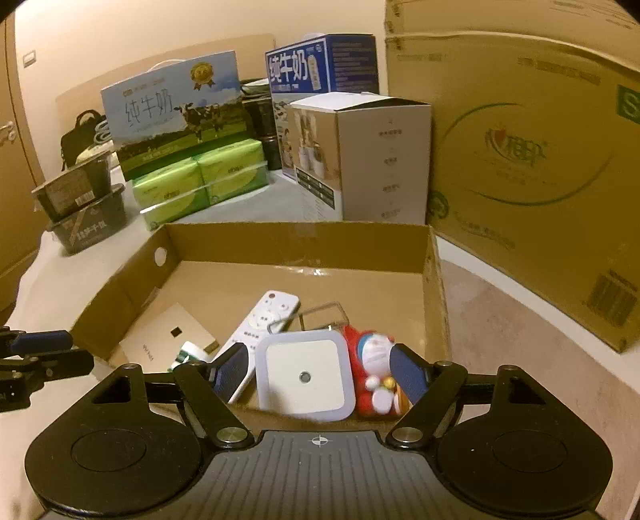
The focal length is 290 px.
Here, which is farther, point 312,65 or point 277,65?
point 277,65

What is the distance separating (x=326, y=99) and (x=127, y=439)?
36.6 centimetres

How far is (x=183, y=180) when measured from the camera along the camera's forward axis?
486 millimetres

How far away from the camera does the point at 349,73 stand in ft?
1.177

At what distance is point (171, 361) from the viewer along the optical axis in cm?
25.5

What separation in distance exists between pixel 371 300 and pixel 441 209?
17.0 centimetres

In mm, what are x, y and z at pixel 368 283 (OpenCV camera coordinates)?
(54, 7, 330)

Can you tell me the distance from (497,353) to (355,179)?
0.750 feet

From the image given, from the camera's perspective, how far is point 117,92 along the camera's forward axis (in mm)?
375

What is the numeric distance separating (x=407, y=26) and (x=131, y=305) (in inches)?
18.95

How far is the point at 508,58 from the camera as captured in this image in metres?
0.187

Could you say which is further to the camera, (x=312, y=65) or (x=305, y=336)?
(x=312, y=65)

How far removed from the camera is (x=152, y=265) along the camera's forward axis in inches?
13.46

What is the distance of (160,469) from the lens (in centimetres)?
4.2

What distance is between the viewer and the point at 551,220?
0.767 ft

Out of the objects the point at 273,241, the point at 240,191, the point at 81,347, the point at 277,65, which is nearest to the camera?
the point at 81,347

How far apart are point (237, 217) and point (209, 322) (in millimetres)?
243

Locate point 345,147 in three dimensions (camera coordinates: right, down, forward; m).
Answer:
(0.026, -0.130, 0.282)

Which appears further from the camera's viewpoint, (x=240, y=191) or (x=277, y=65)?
(x=240, y=191)

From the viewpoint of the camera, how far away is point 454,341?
0.849 feet

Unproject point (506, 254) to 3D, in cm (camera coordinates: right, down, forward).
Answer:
(22.1, -2.6, 30.5)

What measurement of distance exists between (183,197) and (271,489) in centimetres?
55.0

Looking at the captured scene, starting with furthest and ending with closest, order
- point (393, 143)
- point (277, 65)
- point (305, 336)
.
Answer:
1. point (277, 65)
2. point (393, 143)
3. point (305, 336)
